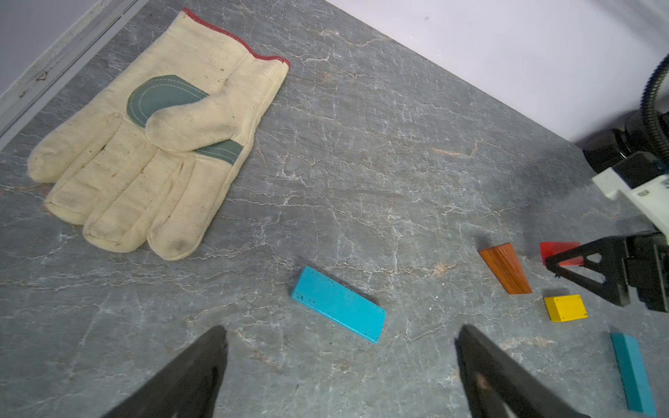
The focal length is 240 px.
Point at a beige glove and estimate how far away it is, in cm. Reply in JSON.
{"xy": [143, 185], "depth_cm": 19.7}
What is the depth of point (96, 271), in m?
0.178
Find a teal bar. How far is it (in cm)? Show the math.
Position in the image: (319, 292)
Endpoints: (297, 281), (382, 326)
Apparent span = √((382 - 297)² + (326 - 281)²) = 96 px
True span ≈ 9.0 cm
Distance from the camera = focal length × true span / apparent span = 240 × 9.0 / 96 = 22.5 cm
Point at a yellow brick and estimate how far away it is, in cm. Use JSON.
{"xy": [565, 308], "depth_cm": 31.4}
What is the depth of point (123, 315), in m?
0.175
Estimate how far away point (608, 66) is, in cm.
42.1
